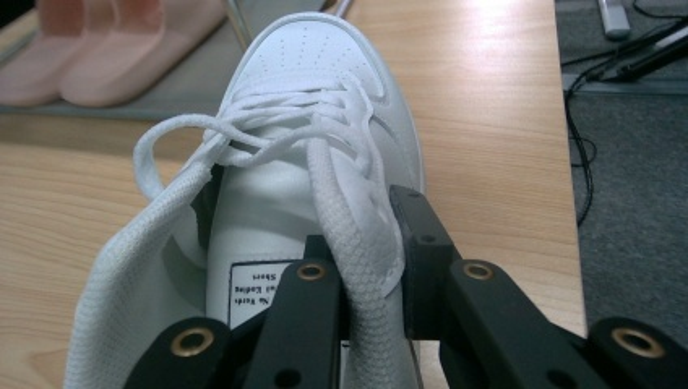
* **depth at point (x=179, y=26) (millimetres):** 376
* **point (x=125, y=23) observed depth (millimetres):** 400
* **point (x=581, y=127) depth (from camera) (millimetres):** 1008
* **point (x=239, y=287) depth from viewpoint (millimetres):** 96
